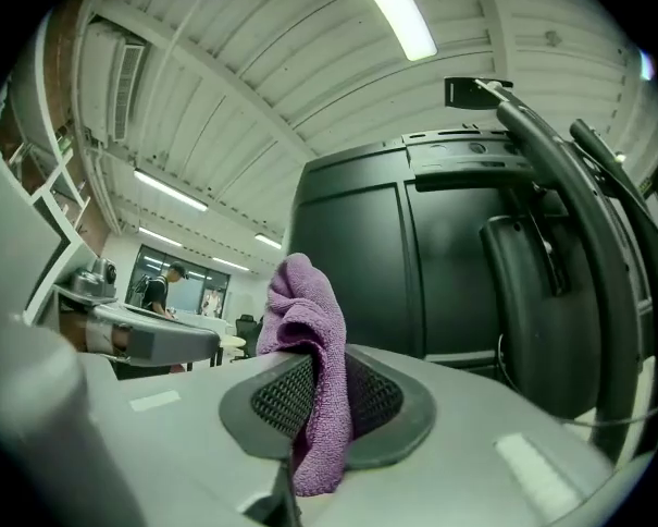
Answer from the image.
what's the gap in depth from the spot at pixel (404, 137) to the spot at pixel (384, 146)
Report lengths in inches.

6.1

For this image, is the cloth seen at (308, 338) less than 4 inches away from the camera? Yes or no?

yes

The spot at pixel (258, 190) — depth in inches?

89.6

does the spot at pixel (400, 335) sit closer to the lens than the spot at pixel (249, 151) does
Yes or no?

yes

